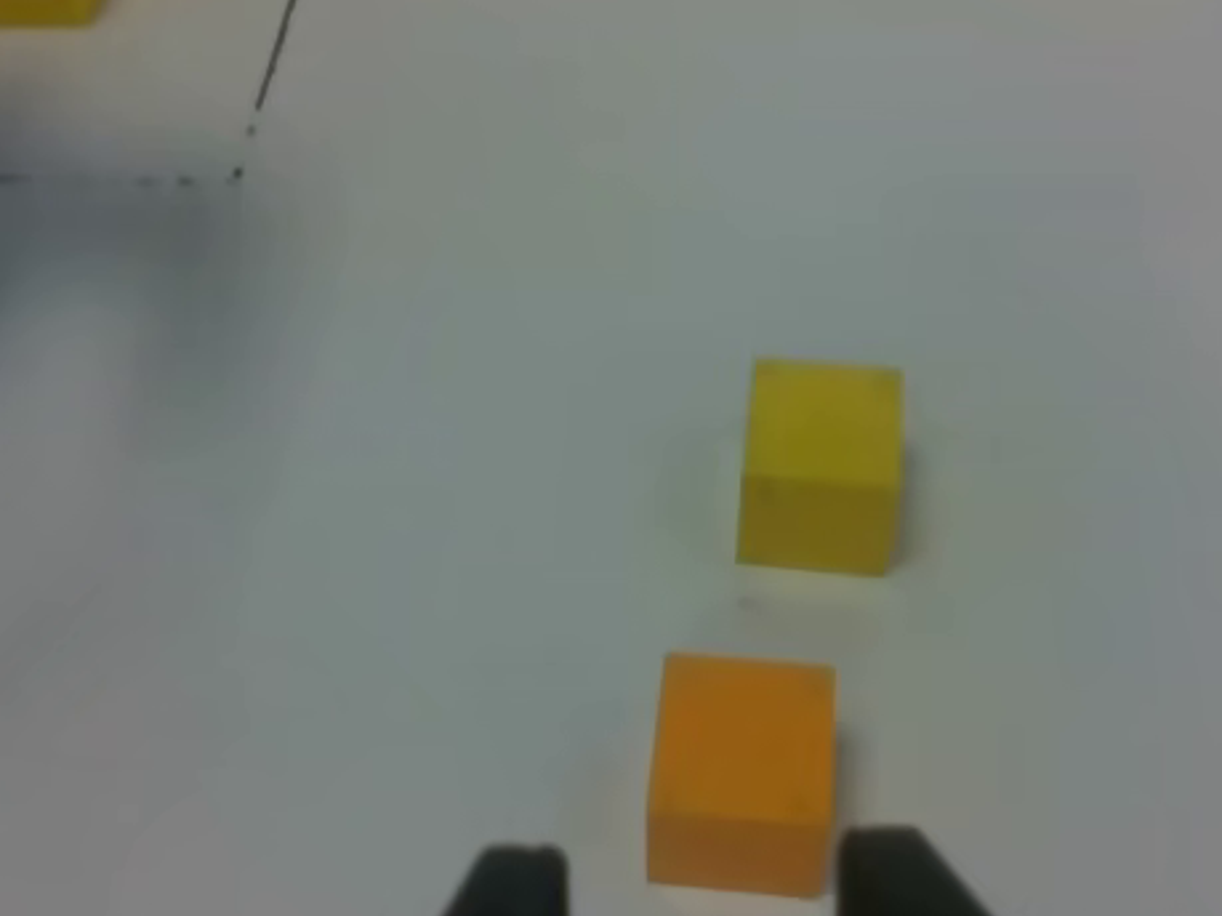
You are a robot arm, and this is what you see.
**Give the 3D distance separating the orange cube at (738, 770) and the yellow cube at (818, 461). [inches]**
3.6

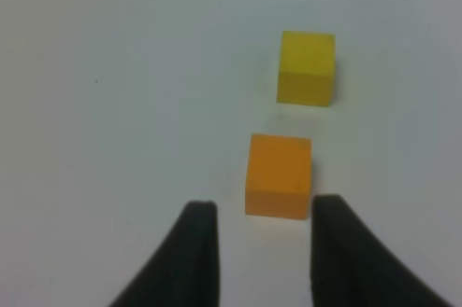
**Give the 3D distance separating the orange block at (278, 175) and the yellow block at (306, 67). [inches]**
3.6

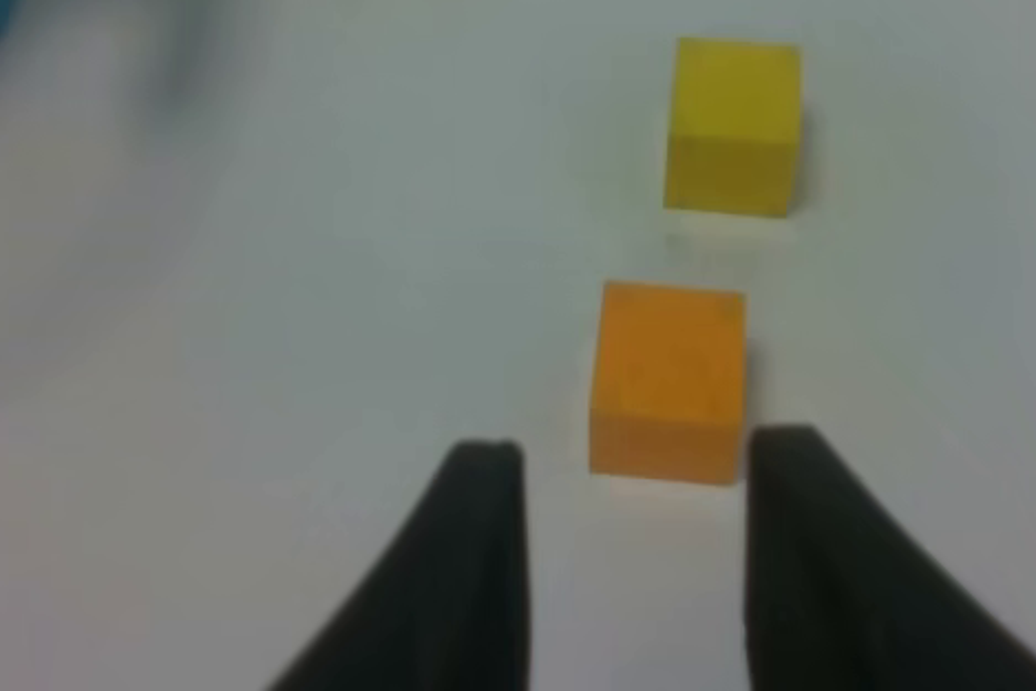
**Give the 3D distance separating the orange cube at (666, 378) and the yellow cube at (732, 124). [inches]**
3.5

